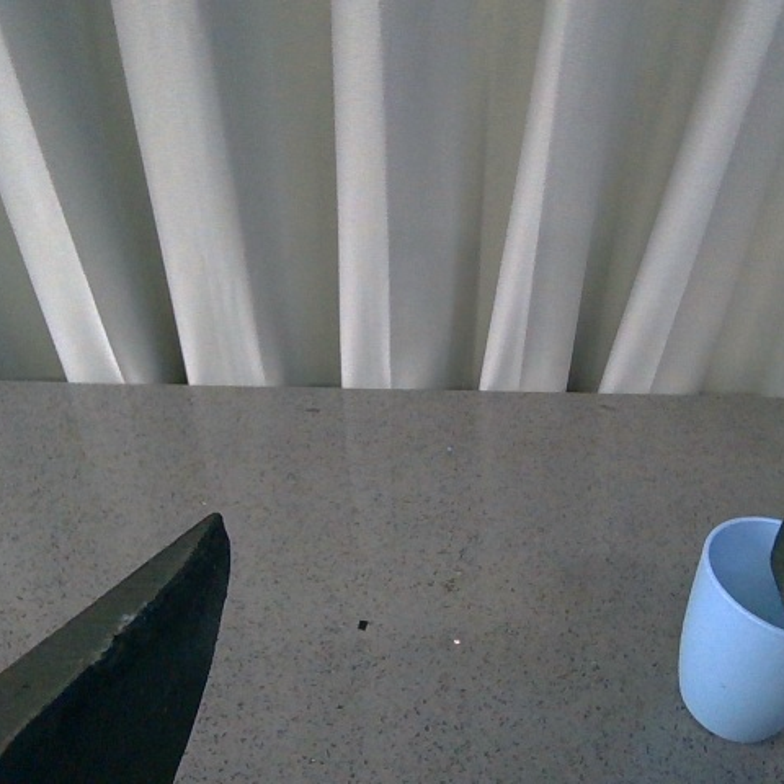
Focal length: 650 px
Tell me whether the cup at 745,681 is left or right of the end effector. right
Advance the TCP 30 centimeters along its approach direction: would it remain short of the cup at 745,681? no
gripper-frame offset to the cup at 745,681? right: 13.9 centimeters, down: 19.9 centimeters, forward: 12.2 centimeters
